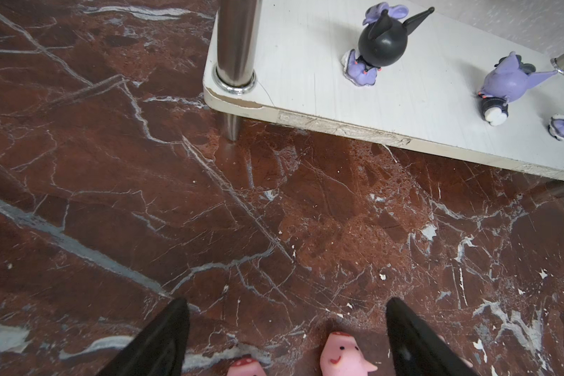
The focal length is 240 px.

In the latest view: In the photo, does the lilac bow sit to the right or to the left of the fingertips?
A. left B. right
B.
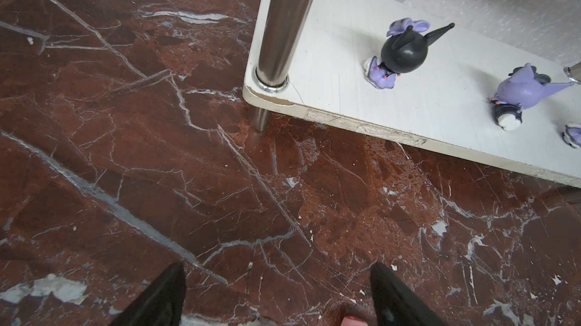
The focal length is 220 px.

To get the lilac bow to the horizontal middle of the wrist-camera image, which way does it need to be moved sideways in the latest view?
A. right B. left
B.
